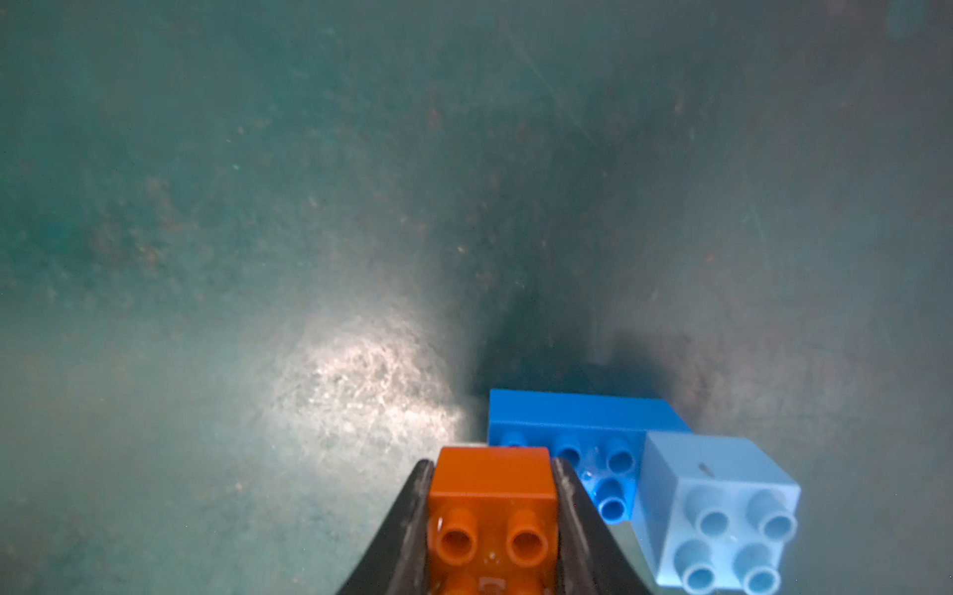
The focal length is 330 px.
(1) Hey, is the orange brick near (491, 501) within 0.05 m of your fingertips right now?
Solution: Yes
